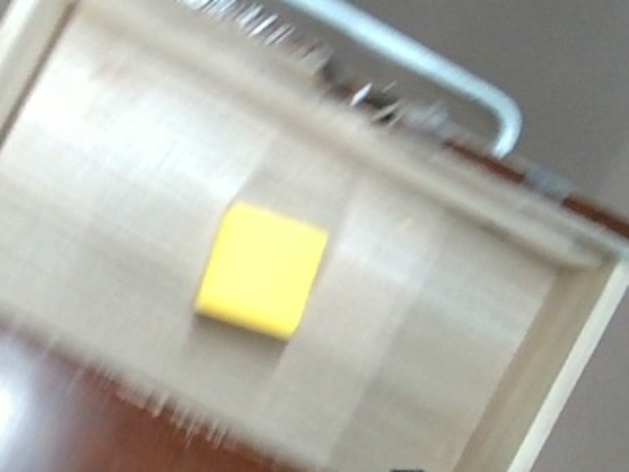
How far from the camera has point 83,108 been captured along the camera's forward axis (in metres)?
0.38

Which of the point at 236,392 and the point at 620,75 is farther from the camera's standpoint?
the point at 620,75

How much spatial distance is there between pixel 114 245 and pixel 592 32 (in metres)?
0.36

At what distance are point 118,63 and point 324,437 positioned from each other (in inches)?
8.95

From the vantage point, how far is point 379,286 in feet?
1.36

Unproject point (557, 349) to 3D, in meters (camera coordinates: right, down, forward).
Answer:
(0.119, 0.056, 0.396)

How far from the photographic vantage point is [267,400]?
409 mm

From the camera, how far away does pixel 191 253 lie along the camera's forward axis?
0.40m

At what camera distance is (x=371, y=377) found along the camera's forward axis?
41.6cm

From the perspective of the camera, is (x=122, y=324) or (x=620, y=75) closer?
(x=122, y=324)

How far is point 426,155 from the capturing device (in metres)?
0.38

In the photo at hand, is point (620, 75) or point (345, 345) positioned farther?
point (620, 75)

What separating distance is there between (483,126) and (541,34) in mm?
74

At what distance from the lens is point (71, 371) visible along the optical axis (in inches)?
12.17

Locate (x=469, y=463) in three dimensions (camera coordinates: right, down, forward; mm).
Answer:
(79, 119, 412)

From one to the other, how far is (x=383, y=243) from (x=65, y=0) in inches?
8.14

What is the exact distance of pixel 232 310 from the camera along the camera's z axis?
0.36 meters
